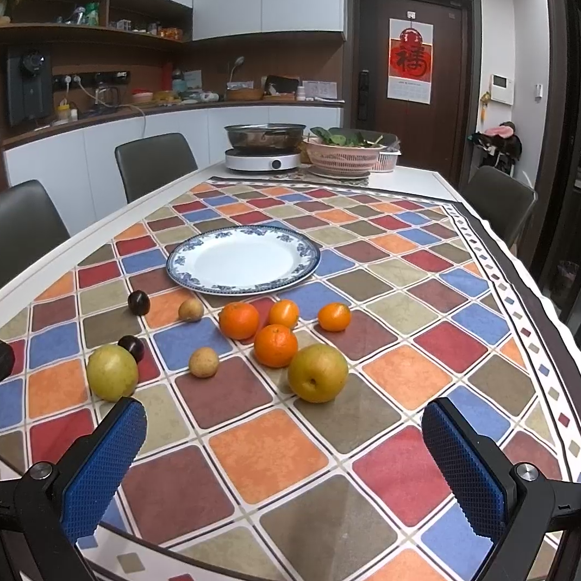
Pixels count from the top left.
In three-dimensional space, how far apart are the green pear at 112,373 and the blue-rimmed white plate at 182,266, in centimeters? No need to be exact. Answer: That's roughly 23 centimeters.
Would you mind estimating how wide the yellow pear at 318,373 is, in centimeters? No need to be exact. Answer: I'd say 5 centimeters.
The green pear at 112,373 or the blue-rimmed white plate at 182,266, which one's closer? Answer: The green pear is closer to the camera.
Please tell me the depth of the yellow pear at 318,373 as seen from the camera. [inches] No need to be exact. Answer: Close to 10 inches.
